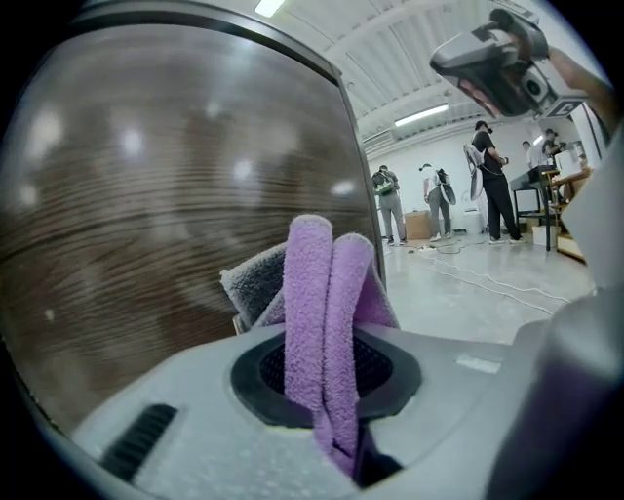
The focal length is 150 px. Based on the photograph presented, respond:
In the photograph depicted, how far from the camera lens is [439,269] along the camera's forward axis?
3.695ft

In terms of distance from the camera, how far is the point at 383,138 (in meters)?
3.20

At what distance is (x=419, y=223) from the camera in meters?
3.02

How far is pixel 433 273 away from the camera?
1077 millimetres

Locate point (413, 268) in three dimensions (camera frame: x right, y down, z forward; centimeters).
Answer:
(98.0, 21.6, 132.1)

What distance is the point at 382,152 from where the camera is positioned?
3.72 m

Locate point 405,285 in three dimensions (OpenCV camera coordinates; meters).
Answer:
(0.680, 0.300, 1.014)

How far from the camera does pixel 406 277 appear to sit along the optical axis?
114.3cm

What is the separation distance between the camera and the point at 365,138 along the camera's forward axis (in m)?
3.41

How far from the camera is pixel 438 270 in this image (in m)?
1.11

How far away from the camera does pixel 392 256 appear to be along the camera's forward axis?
1.96m

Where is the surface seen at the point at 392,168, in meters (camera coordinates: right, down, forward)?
(2.238, -2.311, 3.776)
